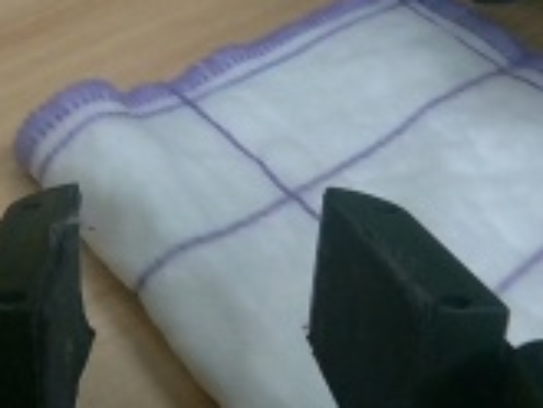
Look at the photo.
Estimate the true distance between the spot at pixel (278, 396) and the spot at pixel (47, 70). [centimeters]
~10.6 centimeters

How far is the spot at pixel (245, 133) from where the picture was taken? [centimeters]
~18.8 centimeters

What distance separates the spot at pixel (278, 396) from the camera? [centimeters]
~14.1 centimeters

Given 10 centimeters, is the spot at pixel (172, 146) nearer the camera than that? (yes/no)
No

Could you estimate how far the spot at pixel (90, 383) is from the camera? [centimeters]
~13.9 centimeters

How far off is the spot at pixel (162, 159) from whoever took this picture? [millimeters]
~166 millimeters

